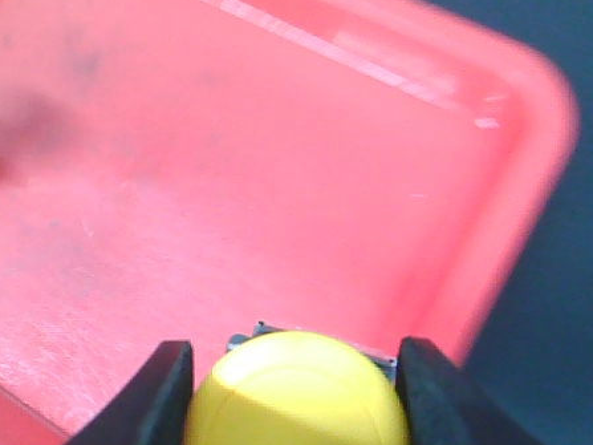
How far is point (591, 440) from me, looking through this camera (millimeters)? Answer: 266 millimeters.
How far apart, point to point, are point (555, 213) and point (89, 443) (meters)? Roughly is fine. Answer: 0.25 meters.
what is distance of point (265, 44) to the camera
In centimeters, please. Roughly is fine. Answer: 33 centimeters.
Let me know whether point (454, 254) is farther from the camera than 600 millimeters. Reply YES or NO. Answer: NO.
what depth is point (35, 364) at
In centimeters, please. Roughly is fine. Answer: 30 centimeters.
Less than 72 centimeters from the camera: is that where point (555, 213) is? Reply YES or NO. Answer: YES.
